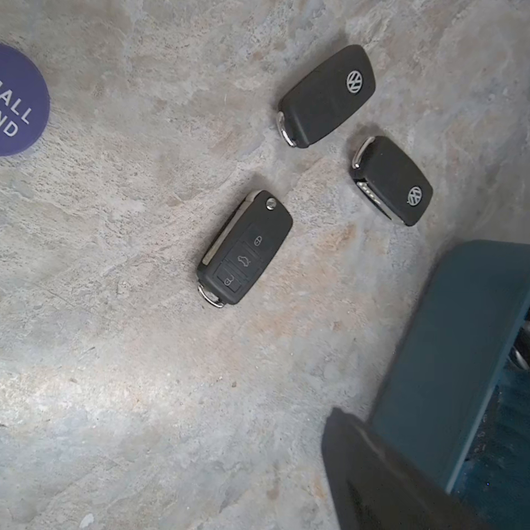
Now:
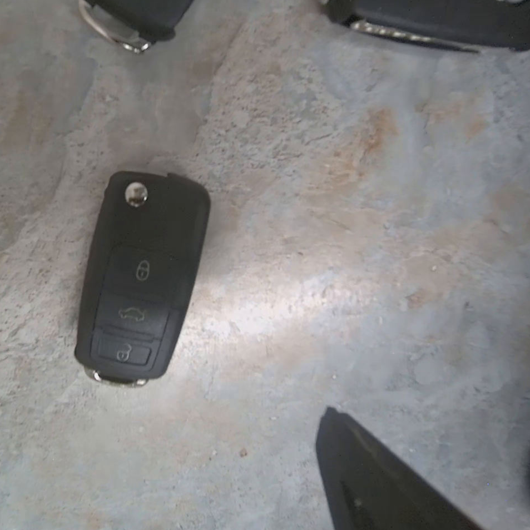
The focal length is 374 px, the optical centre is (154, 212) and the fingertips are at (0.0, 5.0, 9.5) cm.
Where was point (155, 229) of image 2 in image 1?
[272, 224]
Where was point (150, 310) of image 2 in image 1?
[252, 263]
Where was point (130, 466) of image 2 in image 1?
[175, 367]
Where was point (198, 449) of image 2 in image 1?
[214, 371]
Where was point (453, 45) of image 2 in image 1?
[386, 211]
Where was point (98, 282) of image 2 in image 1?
[236, 237]
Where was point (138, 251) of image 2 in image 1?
[260, 230]
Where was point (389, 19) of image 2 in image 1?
[373, 187]
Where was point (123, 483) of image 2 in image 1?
[165, 378]
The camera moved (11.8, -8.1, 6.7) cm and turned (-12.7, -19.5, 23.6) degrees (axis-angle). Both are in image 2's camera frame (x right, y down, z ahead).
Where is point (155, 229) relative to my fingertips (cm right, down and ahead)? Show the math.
Same point in image 1: (272, 224)
Lens distortion: small
Corrected for the turn = (272, 224) rotated by (12.7, 19.5, -23.6) degrees = (414, 45)
Parallax in x = 414 - 155 = 259 px
Pixels from centre = 414 - 154 = 260 px
Depth = (focal length * move right - pixels from centre * move ahead) / parallax = (374 * 11.8 - 260 * 6.7) / 259 = (4413.2 - 1742) / 259 = 2671.2 / 259 = 10.3 cm
Right of the camera = (x - centre x) * depth / focal length = (155 - 154) * 10.3 / 374 = 0.0 cm
Down from the camera = (y - centre y) * depth / focal length = (229 - 212) * 10.3 / 374 = 0.5 cm
From the fingertips = (right, down, depth) - fingertips = (0.0, 0.5, 10.3) - (0.0, 5.0, 9.5) = (0.0, -4.5, 0.8) cm
Between the fingers? no
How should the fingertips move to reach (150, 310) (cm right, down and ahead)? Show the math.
Same point in image 1: (252, 263)
Lens distortion: small
Corrected for the turn = (252, 263) rotated by (12.7, 19.5, -23.6) degrees = (403, 102)
Parallax in x = 403 - 150 = 253 px
Pixels from centre = 403 - 154 = 249 px
Depth = (focal length * move right - pixels from centre * move ahead) / parallax = (374 * 11.8 - 249 * 6.7) / 253 = (4413.2 - 1668.3) / 253 = 2744.9 / 253 = 10.8 cm
Right of the camera = (x - centre x) * depth / focal length = (150 - 154) * 10.8 / 374 = -0.1 cm
Down from the camera = (y - centre y) * depth / focal length = (310 - 212) * 10.8 / 374 = 2.8 cm
From the fingertips = (right, down, depth) - fingertips = (-0.1, 2.8, 10.8) - (0.0, 5.0, 9.5) = (-0.1, -2.2, 1.3) cm
Between the fingers? no
